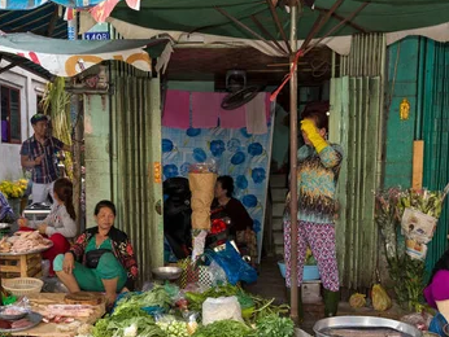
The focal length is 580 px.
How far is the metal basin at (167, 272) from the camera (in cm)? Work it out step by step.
Opposite edges: (152, 272), (182, 272)
Physical span ≈ 35.0 cm
Apparent span = 182 - 152 = 30 px
Distance = focal length × physical span / apparent span = 580 × 35.0 / 30 = 676.7 cm
